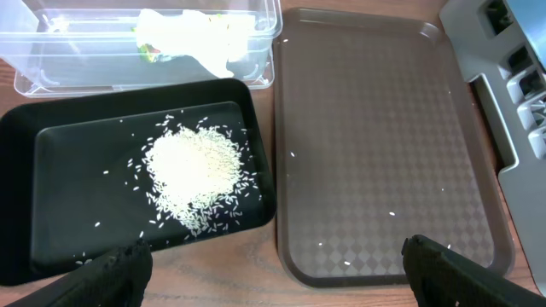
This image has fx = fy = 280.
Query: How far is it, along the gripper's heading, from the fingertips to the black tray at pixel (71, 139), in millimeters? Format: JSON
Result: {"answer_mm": 234}
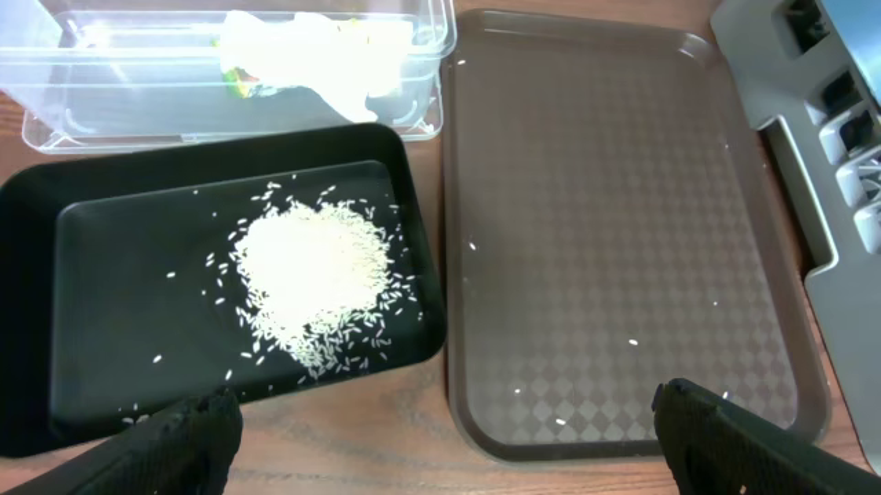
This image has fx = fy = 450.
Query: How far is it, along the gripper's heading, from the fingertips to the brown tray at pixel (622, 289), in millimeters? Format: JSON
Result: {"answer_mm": 244}
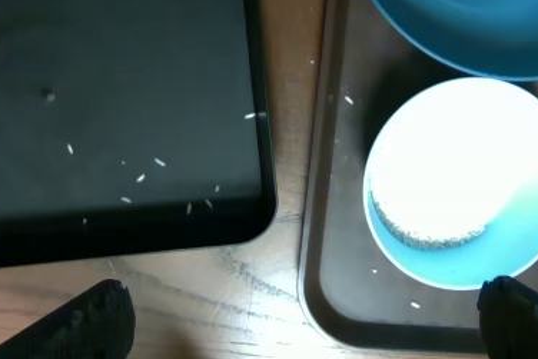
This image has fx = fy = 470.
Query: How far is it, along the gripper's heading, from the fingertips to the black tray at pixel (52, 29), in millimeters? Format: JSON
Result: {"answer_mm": 208}
